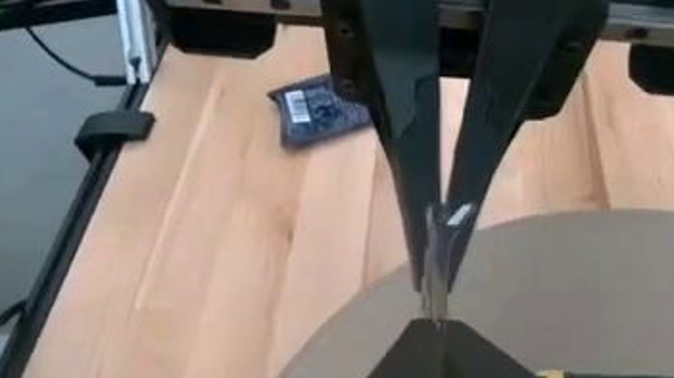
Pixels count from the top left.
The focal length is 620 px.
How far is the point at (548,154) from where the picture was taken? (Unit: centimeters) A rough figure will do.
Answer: Roughly 37 cm.
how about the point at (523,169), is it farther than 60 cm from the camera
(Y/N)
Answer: N.
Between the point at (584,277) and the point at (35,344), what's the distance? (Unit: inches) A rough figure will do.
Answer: Straight line: 13 in.
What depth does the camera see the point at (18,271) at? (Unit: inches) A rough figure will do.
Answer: 63 in.
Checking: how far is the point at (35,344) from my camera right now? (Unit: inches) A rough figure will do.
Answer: 15 in, roughly.
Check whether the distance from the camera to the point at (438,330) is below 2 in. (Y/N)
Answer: N.
